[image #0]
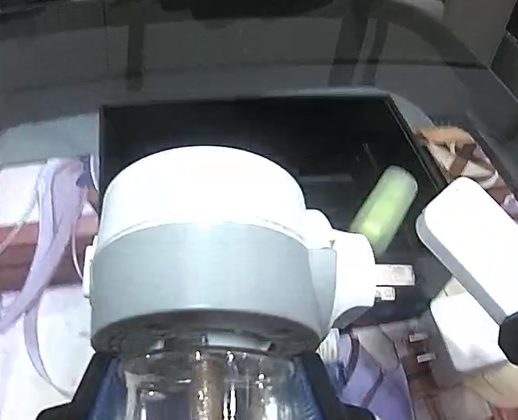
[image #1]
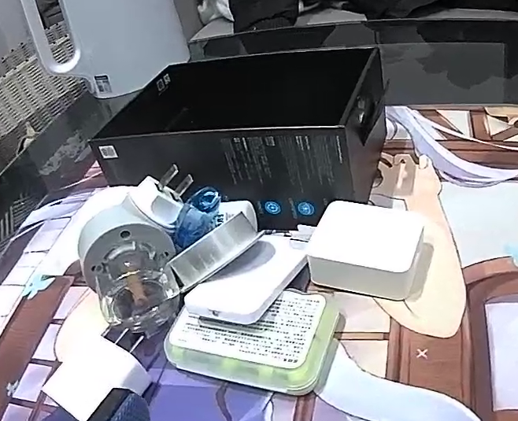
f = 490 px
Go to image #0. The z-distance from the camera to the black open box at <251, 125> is 28.5 centimeters.
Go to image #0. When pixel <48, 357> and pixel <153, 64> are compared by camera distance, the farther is pixel <153, 64>.
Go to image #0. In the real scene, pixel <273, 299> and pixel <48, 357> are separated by 17.9 centimeters, point to point.
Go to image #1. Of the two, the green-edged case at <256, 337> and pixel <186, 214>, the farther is pixel <186, 214>.
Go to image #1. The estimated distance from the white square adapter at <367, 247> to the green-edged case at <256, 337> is 7.2 centimeters.
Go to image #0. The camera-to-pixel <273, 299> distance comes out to 9.8 centimeters.
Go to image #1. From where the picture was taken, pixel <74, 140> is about 51.7 centimeters away.
